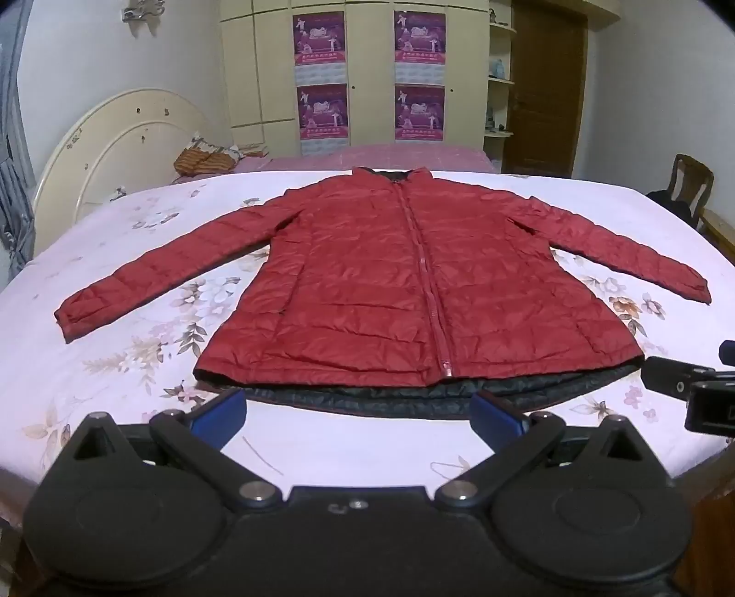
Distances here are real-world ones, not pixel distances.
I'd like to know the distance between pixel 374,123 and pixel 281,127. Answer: Around 0.72 m, point to point.
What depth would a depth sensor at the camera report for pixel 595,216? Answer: Estimated at 0.63 m.
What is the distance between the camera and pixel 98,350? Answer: About 0.31 m.
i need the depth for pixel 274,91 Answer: About 2.17 m.
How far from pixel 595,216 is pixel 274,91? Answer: Just about 2.43 m.
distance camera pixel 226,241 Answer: About 0.45 m.
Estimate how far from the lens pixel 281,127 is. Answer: 2.36 m, roughly.
